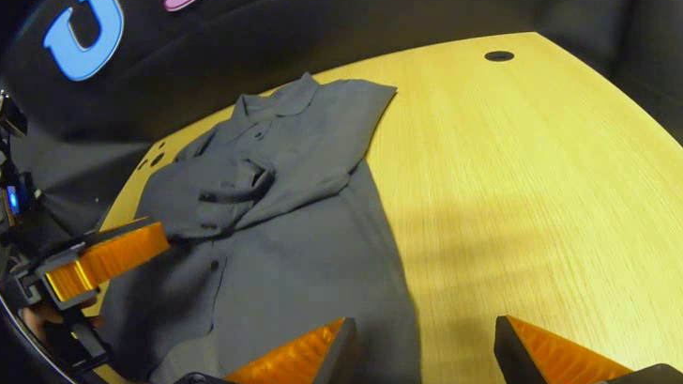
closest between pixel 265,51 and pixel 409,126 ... Pixel 409,126
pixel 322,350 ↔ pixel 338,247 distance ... 0.155 metres
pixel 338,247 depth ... 0.268 metres
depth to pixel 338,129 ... 0.372 metres
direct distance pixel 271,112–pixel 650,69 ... 0.775 metres
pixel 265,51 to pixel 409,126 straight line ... 0.404 metres
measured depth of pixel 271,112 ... 0.569 metres
